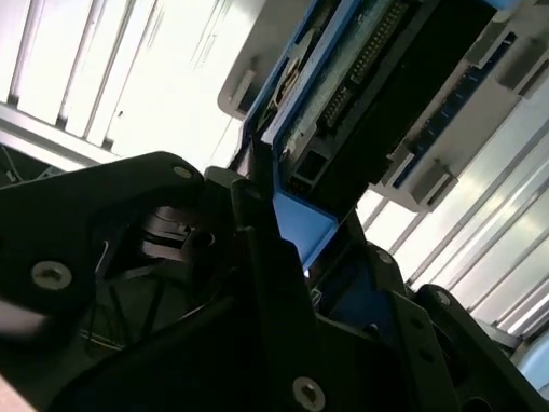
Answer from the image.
Which has the larger distance to the camera, the spot at pixel (203,93) or the spot at pixel (346,299)?
the spot at pixel (203,93)

Note to self: check how much farther the spot at pixel (367,206) is from the camera than the spot at pixel (428,338). Answer in centimeters.
30.3 centimetres

What's the distance from my viewpoint to the spot at pixel (149,140)? Answer in centimeters.
35.9 centimetres

what is distance of the spot at pixel (97,192) to the camera
Answer in centimeters.
8.6 centimetres

Next, the distance between the spot at pixel (428,338) and the spot at pixel (367,206). Answer in centimeters.
30.9 centimetres

Give the depth of the spot at pixel (368,236) relative to the camera. Answer in centimeters.
40.8 centimetres

